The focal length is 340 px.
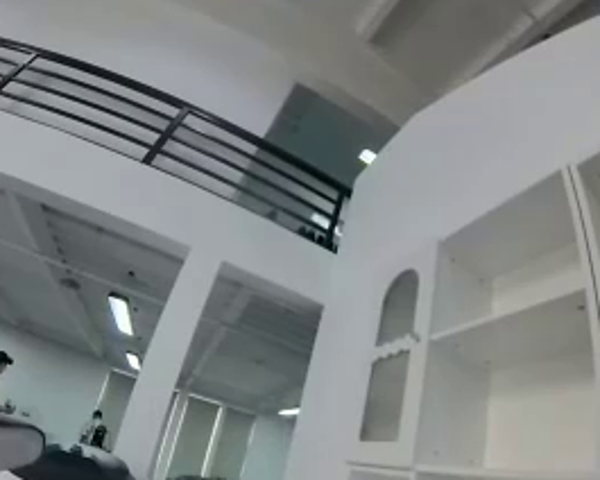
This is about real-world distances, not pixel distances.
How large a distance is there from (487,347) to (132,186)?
7.591 ft

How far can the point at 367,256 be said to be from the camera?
2.100 metres

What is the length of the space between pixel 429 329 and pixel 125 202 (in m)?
2.107

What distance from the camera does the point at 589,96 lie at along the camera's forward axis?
38.89 inches

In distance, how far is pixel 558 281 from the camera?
30.66 inches

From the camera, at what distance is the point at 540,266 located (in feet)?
2.823

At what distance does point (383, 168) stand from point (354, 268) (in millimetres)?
941

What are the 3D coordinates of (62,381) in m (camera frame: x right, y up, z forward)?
(-4.554, -2.306, 5.450)

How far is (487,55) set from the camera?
4.491m

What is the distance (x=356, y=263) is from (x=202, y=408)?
529.2cm

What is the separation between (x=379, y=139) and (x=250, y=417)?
17.971 ft

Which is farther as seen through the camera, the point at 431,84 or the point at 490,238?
the point at 431,84

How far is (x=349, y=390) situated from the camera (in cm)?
148.4

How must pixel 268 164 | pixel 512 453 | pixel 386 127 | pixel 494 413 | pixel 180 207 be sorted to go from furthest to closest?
pixel 386 127 → pixel 268 164 → pixel 180 207 → pixel 494 413 → pixel 512 453

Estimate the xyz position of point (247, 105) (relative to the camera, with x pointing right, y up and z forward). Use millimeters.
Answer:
(-535, 1390, 3636)

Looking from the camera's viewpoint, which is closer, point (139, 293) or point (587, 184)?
point (587, 184)

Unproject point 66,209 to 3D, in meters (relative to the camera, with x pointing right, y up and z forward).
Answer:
(-1.567, 0.288, 2.209)

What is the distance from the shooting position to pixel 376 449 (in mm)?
711

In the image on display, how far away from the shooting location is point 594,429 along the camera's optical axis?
0.471 m

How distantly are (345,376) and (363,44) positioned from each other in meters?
5.046

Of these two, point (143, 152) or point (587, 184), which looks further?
point (143, 152)

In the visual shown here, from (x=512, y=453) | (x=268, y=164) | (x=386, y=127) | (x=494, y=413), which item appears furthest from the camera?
(x=386, y=127)

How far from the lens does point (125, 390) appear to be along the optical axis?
19.033 ft
